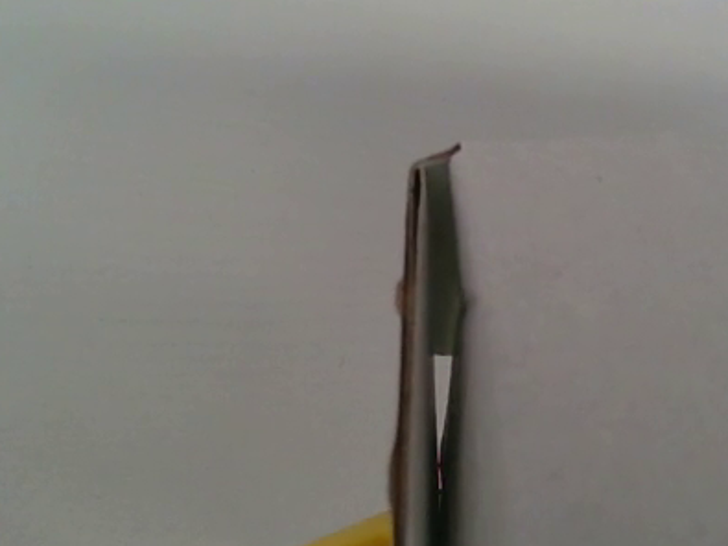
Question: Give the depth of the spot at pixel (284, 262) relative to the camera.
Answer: 206 millimeters

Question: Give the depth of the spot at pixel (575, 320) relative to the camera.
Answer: 55 millimeters

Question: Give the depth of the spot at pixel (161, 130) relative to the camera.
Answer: 210 millimeters

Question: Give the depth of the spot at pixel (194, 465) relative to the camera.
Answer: 182 millimeters

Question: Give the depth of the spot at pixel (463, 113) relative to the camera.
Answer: 241 millimeters

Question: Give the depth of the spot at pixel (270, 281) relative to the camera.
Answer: 203 millimeters

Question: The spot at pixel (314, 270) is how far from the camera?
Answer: 208 millimeters

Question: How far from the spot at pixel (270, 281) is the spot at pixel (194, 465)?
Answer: 52 millimeters

